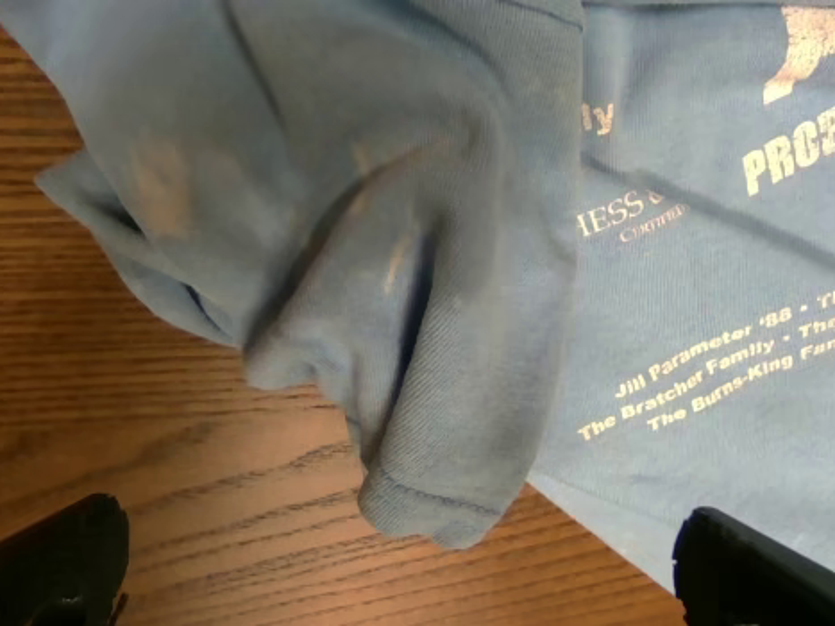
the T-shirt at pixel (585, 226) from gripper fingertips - 9.5 cm
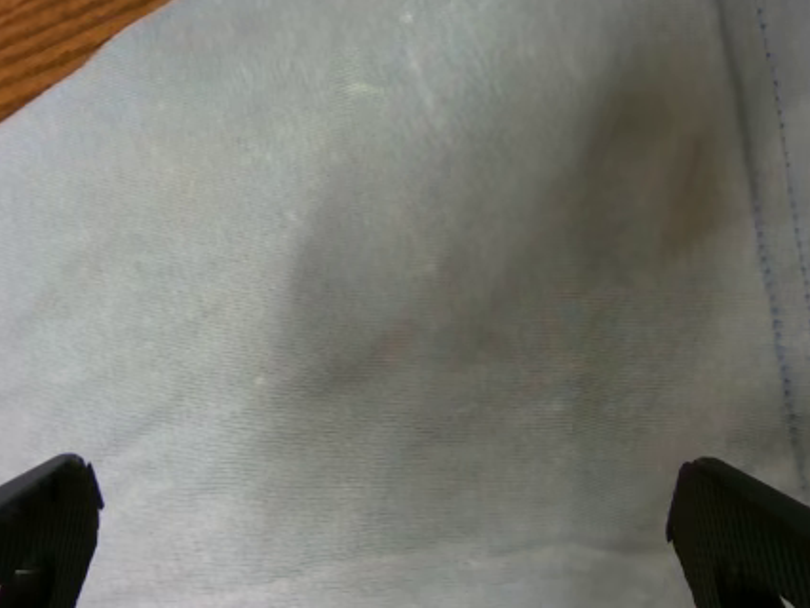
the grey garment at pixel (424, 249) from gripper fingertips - 6.4 cm
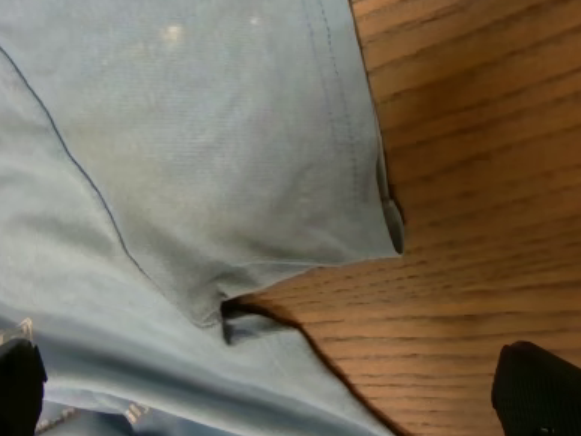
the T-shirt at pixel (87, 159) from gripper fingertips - 14.5 cm
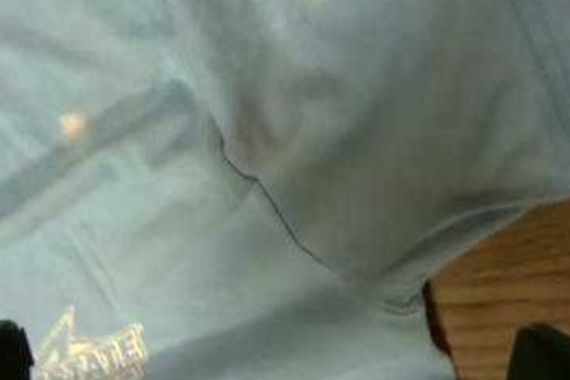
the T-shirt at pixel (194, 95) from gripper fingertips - 11.6 cm
